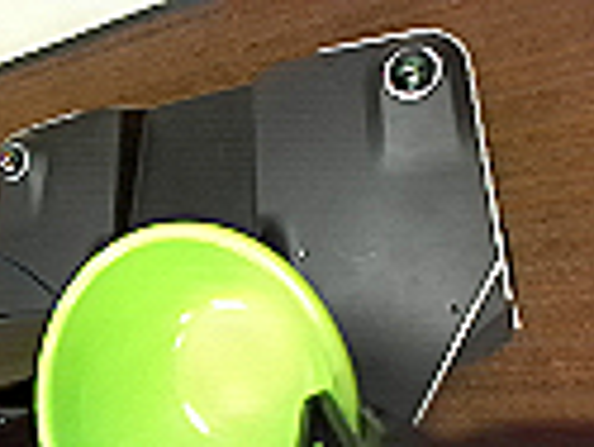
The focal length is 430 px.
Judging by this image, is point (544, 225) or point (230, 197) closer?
point (230, 197)

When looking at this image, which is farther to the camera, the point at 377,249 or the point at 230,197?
the point at 230,197

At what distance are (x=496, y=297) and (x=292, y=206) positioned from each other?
20.5 cm

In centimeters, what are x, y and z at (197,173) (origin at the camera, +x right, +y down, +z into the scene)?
(-12.6, -6.3, 53.7)

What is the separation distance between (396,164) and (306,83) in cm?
13.7

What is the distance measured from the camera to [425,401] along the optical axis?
0.361 meters

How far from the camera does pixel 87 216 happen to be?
1.753 ft

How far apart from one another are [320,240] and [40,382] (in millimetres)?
303

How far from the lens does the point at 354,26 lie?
2.323ft

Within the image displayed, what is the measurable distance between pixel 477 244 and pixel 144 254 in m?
0.312

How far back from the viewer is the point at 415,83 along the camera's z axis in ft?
1.397

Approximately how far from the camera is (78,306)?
0.159 metres

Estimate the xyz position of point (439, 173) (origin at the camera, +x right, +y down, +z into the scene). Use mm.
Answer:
(133, -47, 410)

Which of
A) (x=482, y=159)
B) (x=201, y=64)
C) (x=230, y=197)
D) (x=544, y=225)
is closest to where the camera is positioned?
(x=482, y=159)

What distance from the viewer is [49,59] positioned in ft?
2.991

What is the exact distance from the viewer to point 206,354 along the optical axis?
0.181 m

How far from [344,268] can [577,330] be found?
35.7cm

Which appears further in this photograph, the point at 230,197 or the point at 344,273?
the point at 230,197

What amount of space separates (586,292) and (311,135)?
0.426m

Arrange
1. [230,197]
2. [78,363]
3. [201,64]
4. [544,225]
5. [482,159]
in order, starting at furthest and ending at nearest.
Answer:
[201,64]
[544,225]
[230,197]
[482,159]
[78,363]

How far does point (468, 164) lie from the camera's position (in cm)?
40.5

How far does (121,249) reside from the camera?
0.157 metres

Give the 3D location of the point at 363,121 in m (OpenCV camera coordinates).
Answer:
(0.067, -0.104, 0.440)
